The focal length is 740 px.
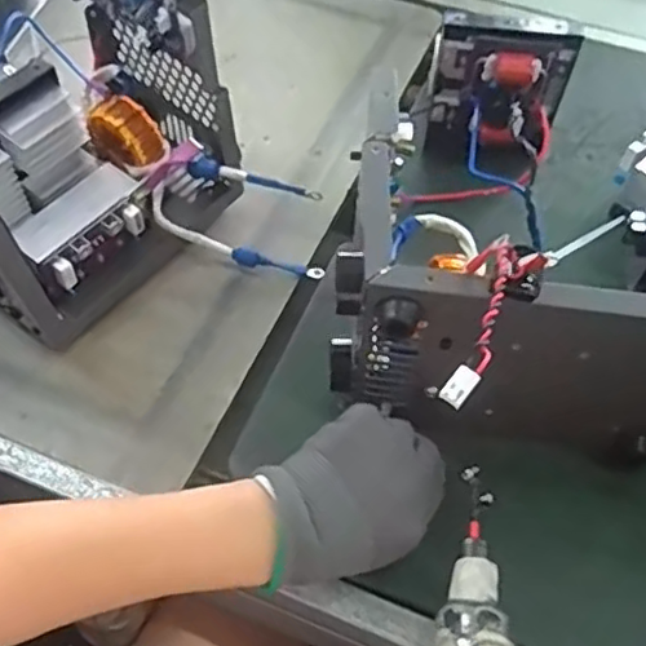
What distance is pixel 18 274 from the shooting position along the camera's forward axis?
0.492 metres

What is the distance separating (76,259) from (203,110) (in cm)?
16.1

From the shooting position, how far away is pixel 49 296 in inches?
21.20

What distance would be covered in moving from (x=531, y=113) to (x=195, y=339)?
32.4 cm

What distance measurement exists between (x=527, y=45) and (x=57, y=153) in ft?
1.178

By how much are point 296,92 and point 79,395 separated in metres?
0.373

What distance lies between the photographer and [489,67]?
0.595 meters

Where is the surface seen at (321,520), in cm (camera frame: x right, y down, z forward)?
(-0.1, 10.6, 38.9)

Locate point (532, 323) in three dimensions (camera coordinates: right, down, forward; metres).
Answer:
(0.112, 0.001, 0.402)

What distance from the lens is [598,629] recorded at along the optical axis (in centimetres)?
43.7

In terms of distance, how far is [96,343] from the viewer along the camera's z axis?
1.804ft

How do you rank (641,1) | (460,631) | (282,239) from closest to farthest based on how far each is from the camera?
1. (460,631)
2. (282,239)
3. (641,1)

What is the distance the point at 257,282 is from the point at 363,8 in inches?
14.79

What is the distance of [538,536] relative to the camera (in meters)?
0.473

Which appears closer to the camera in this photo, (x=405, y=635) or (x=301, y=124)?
(x=405, y=635)

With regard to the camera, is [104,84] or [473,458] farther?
[104,84]

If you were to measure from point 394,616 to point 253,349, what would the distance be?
0.216 meters

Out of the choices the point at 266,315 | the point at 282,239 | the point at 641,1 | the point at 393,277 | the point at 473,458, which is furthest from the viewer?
the point at 641,1

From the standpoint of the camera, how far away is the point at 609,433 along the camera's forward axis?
0.488 metres

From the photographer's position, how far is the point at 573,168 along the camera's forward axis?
66.5cm

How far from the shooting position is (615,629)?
1.434 feet

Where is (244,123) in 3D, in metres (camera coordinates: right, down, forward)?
(-0.072, -0.180, 0.692)

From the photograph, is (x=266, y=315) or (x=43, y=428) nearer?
(x=43, y=428)
